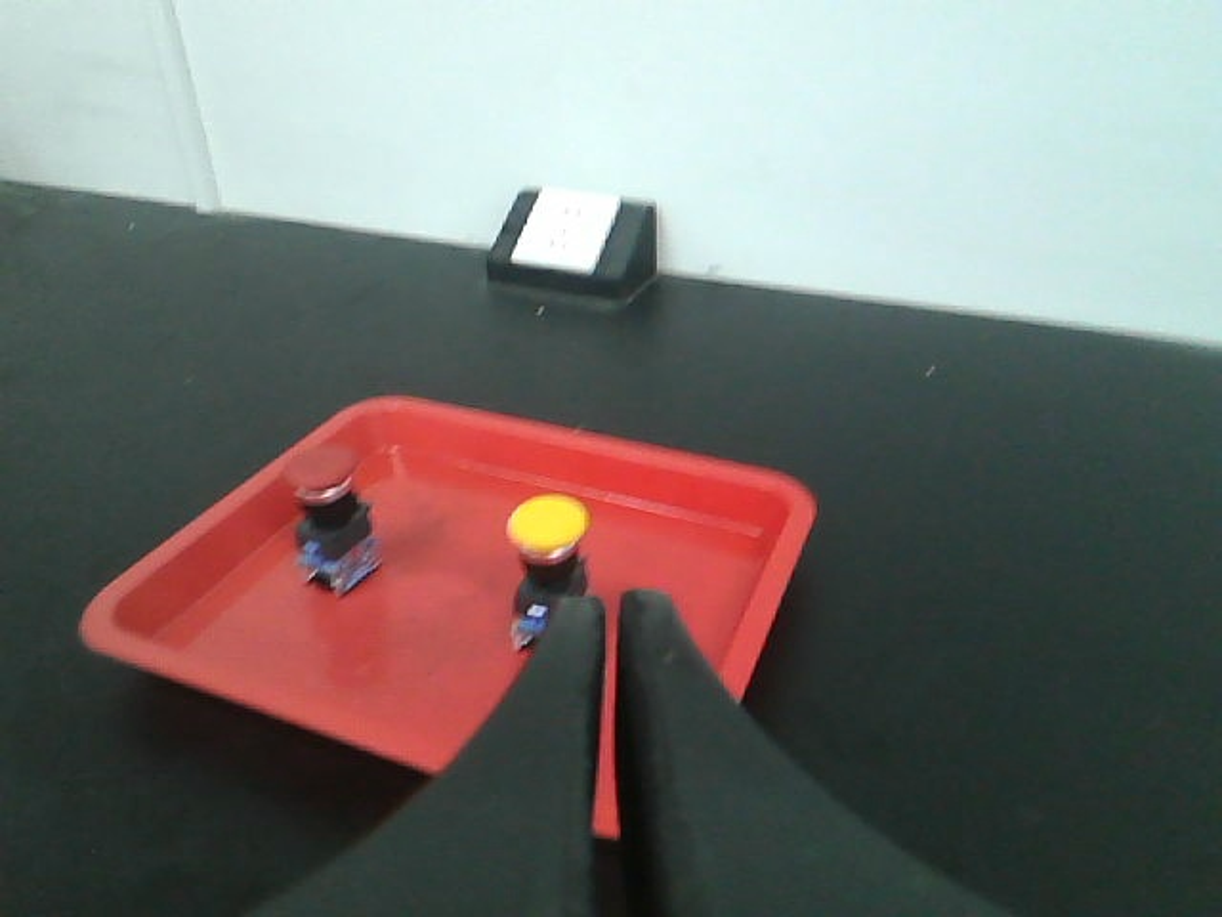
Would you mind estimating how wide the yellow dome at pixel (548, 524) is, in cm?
roughly 4.0 cm

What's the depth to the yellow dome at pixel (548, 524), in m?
roughly 0.456 m

